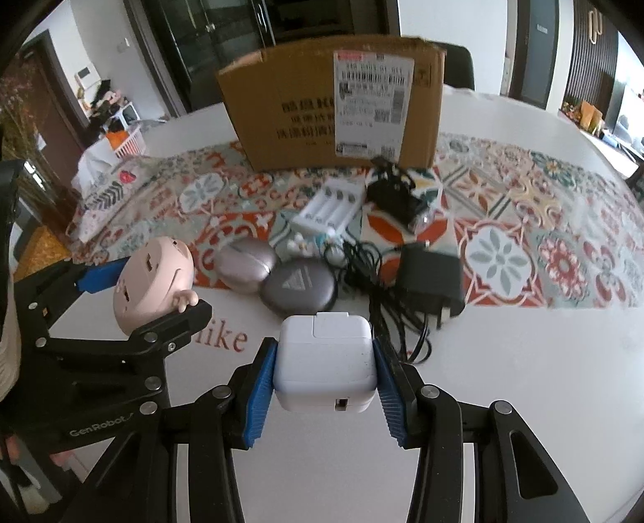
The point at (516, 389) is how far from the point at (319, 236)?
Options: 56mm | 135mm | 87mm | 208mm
208mm
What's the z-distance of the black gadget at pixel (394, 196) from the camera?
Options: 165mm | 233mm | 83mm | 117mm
233mm
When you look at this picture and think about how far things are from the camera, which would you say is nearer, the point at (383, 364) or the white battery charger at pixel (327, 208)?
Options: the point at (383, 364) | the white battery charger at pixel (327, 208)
the point at (383, 364)
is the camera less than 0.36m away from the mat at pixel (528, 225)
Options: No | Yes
Yes
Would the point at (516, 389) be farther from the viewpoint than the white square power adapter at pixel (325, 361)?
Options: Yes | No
Yes
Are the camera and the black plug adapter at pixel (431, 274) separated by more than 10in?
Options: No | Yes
No
